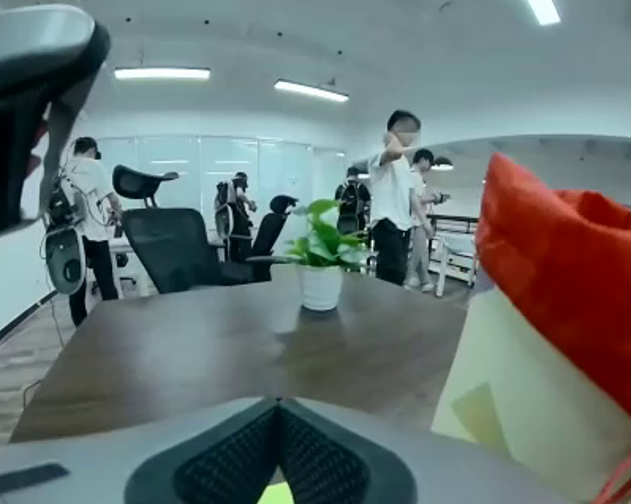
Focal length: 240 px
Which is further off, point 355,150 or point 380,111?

Point 355,150.

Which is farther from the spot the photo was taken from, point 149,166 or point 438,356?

Point 149,166.

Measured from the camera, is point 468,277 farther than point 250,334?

Yes.

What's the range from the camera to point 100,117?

9.1 feet.

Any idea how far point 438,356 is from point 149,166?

14.8 feet.

